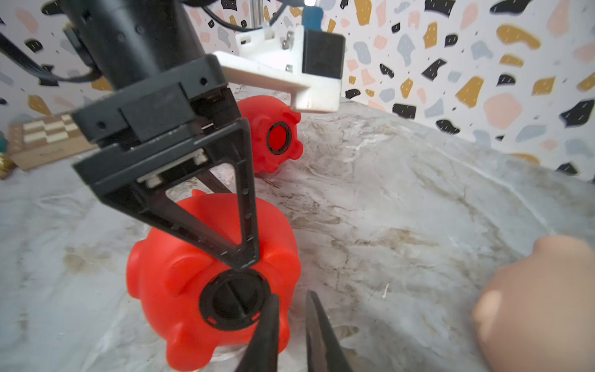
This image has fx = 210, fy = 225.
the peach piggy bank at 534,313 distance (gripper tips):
15.2 cm.
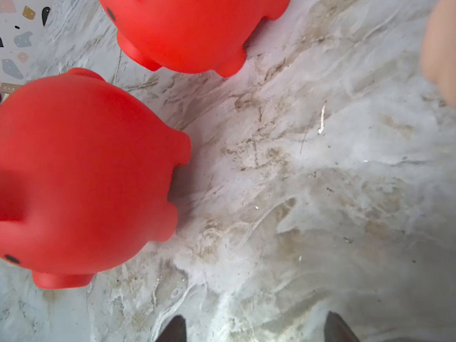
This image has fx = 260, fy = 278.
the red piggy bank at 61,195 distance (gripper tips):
10.1 cm.
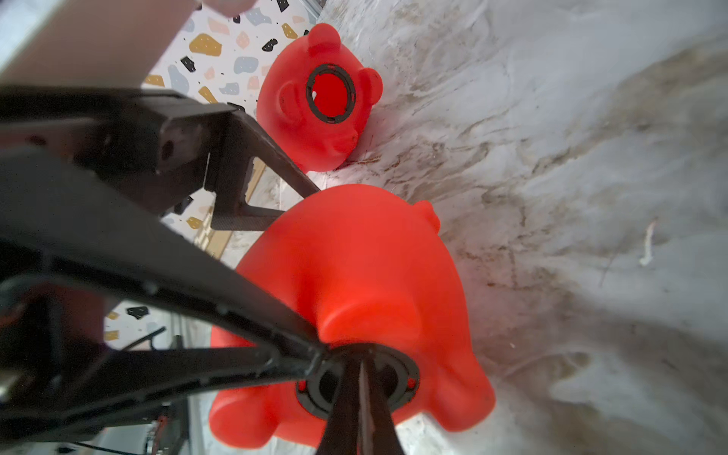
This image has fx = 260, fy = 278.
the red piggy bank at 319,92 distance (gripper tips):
20.5 cm.
